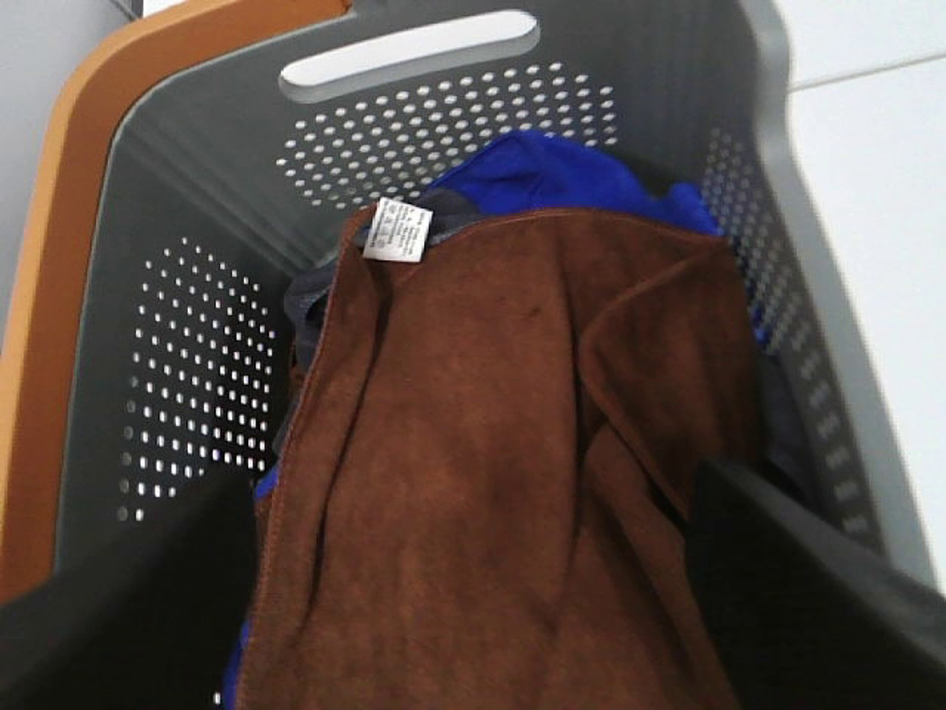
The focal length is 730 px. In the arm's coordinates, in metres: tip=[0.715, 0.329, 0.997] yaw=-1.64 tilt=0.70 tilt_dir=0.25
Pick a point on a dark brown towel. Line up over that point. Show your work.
Dark brown towel: at (503, 488)
Spot straight below the gripper: (564, 532)
Offset right in the picture ≈ -0.023 m
Offset up in the picture ≈ 0.015 m
Picture right, in the arm's axes = (cos(yaw), sin(yaw)) = (cos(-1.64), sin(-1.64)) = (-0.069, -0.998)
Picture up, in the arm's axes = (-sin(yaw), cos(yaw)) = (0.998, -0.069)
Move = offset right × picture right + offset up × picture up = -0.023 × (-0.069, -0.998) + 0.015 × (0.998, -0.069) = (0.017, 0.022) m
New position = tip + move = (0.715, 0.329) + (0.017, 0.022) = (0.732, 0.351) m
Length of the move = √(0.017² + 0.022²) = 0.028 m
Lined up before the move (within 0.02 m)? 0.028 ≥ 0.02, so no
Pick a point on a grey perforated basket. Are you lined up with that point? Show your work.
Grey perforated basket: at (192, 370)
Spot straight below the gripper: (564, 532)
Offset right in the picture ≈ -0.168 m
Offset up in the picture ≈ 0.070 m
Picture right, in the arm's axes = (cos(yaw), sin(yaw)) = (cos(-1.64), sin(-1.64)) = (-0.069, -0.998)
Picture up, in the arm's axes = (-sin(yaw), cos(yaw)) = (0.998, -0.069)
Move = offset right × picture right + offset up × picture up = -0.168 × (-0.069, -0.998) + 0.070 × (0.998, -0.069) = (0.081, 0.163) m
New position = tip + move = (0.715, 0.329) + (0.081, 0.163) = (0.796, 0.492) m
Length of the move = √(0.081² + 0.163²) = 0.182 m
Lined up (within 0.02 m)? 0.182 ≥ 0.02, so no
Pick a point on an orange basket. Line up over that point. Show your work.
Orange basket: at (59, 296)
Spot straight below the gripper: (564, 532)
Offset right in the picture ≈ -0.175 m
Offset up in the picture ≈ 0.081 m
Picture right, in the arm's axes = (cos(yaw), sin(yaw)) = (cos(-1.64), sin(-1.64)) = (-0.069, -0.998)
Picture up, in the arm's axes = (-sin(yaw), cos(yaw)) = (0.998, -0.069)
Move = offset right × picture right + offset up × picture up = -0.175 × (-0.069, -0.998) + 0.081 × (0.998, -0.069) = (0.093, 0.169) m
New position = tip + move = (0.715, 0.329) + (0.093, 0.169) = (0.808, 0.498) m
Length of the move = √(0.093² + 0.169²) = 0.193 m
Lined up before the move (within 0.02 m)? 0.193 ≥ 0.02, so no
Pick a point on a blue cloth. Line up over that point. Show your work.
Blue cloth: at (532, 170)
Spot straight below the gripper: (564, 532)
Offset right in the picture ≈ -0.018 m
Offset up in the picture ≈ 0.178 m
Picture right, in the arm's axes = (cos(yaw), sin(yaw)) = (cos(-1.64), sin(-1.64)) = (-0.069, -0.998)
Picture up, in the arm's axes = (-sin(yaw), cos(yaw)) = (0.998, -0.069)
Move = offset right × picture right + offset up × picture up = -0.018 × (-0.069, -0.998) + 0.178 × (0.998, -0.069) = (0.179, 0.006) m
New position = tip + move = (0.715, 0.329) + (0.179, 0.006) = (0.894, 0.335) m
Length of the move = √(0.179² + 0.006²) = 0.179 m
Lined up before the move (within 0.02 m)? 0.179 ≥ 0.02, so no
